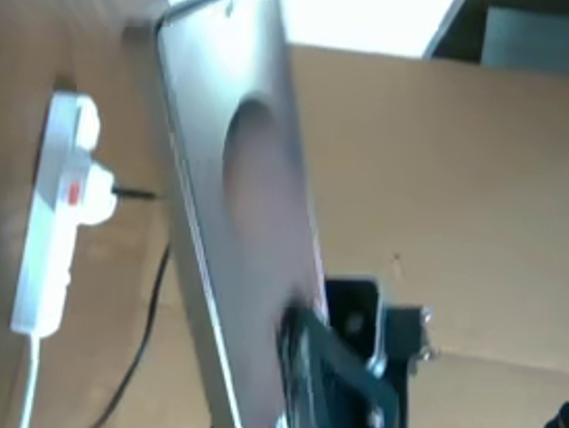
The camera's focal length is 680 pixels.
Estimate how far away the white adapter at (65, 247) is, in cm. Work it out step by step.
True size: about 21.3 cm
Edge pixels: (50, 334), (91, 100)
Size in the image = sqrt((91 - 50)^2 + (334 - 100)^2) = 238 px
Depth = focal length * true size / size in the image = 680 * 21.3 / 238 = 60.9 cm
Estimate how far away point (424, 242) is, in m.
0.966
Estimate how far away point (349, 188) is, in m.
0.995
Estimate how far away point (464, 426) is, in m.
0.924
